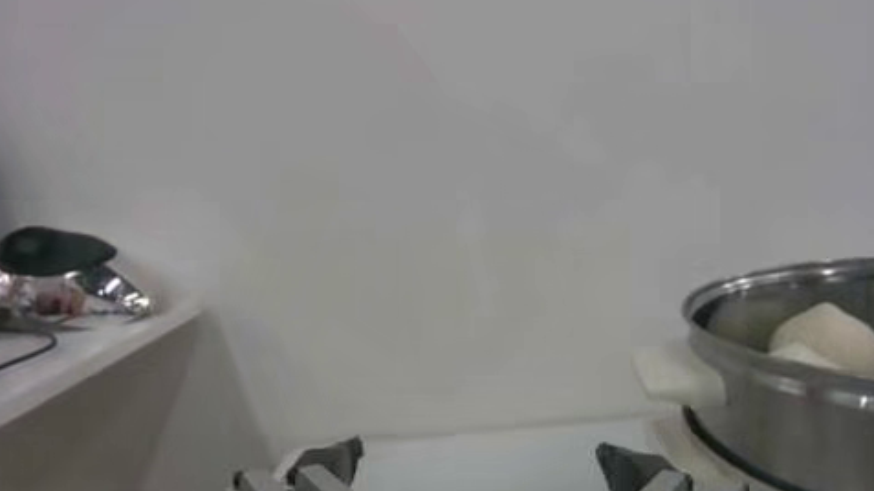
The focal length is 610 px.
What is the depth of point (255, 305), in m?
0.745
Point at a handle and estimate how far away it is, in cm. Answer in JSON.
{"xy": [678, 378], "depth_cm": 35.6}
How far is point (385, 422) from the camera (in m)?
0.774
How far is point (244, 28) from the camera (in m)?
0.667
